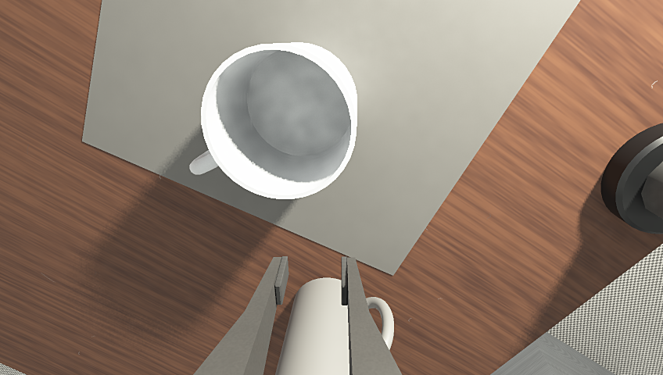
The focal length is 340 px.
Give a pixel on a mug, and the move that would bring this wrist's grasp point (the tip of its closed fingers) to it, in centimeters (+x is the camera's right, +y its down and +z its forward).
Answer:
(279,119), offset (-3.6, -8.8, 13.5)

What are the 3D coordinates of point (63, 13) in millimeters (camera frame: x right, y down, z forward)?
(-207, -134, 261)

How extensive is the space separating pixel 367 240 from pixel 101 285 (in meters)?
0.30

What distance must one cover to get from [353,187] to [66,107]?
25.8 centimetres

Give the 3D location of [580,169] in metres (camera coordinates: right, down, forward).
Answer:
(0.205, -0.015, 0.278)

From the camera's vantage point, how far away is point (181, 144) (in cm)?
29.6

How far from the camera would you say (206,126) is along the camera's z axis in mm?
201

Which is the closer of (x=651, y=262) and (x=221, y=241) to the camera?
(x=221, y=241)

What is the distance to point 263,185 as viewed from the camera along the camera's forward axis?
0.731 ft

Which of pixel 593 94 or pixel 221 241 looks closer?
pixel 593 94

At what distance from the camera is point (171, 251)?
345mm

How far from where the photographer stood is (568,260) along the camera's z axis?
1.027ft

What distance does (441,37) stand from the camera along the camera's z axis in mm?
246

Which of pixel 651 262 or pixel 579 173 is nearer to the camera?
pixel 579 173

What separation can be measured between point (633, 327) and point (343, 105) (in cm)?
157.7

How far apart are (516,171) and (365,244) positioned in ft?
0.48

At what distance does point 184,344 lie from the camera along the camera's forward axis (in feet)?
1.30

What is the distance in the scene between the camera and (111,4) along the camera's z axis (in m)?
0.26
